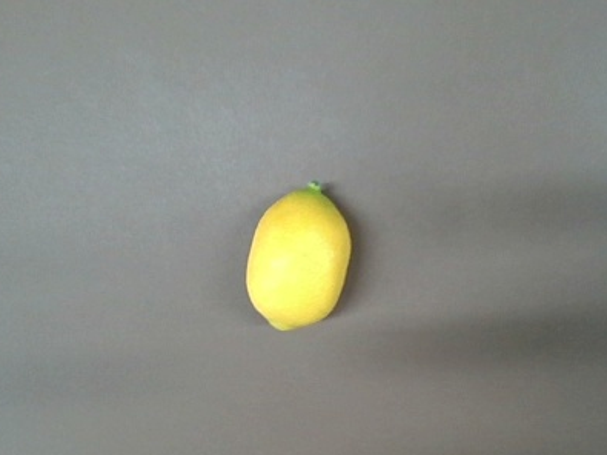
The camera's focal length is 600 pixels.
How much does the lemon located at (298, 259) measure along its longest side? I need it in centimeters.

9.4

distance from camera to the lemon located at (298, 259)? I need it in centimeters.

35.2

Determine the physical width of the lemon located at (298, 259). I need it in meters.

0.060

